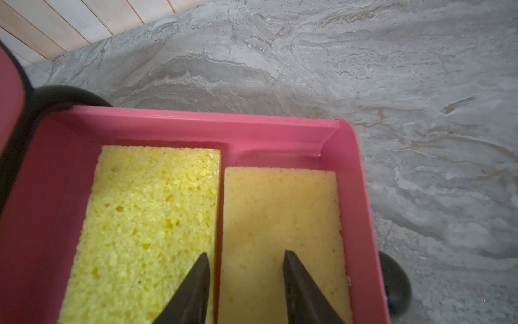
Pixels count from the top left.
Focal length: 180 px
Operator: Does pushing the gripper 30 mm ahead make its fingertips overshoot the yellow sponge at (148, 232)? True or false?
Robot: True
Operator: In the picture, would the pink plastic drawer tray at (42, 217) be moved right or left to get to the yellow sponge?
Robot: Right
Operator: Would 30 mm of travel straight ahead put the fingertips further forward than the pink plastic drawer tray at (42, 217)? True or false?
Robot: True
